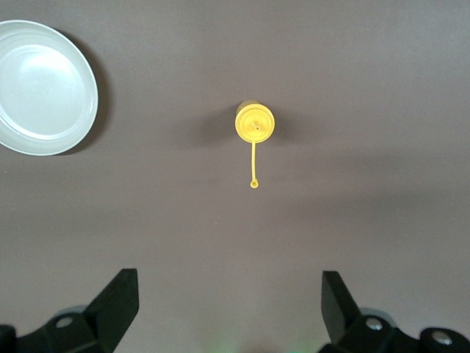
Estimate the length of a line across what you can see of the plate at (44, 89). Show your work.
Real size ≈ 19.5 cm
Edge pixels: (44, 25), (44, 154)
Size in pixels = 154 - 25 = 129 px
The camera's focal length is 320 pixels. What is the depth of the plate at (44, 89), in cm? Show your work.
Distance from the camera = focal length × real size / size in pixels = 320 × 19.5 / 129 = 48.4 cm
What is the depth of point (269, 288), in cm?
60.3
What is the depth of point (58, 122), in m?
0.50
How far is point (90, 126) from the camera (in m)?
0.49
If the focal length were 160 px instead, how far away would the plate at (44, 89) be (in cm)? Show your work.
Distance from the camera = focal length × real size / size in pixels = 160 × 19.5 / 129 = 24.2 cm
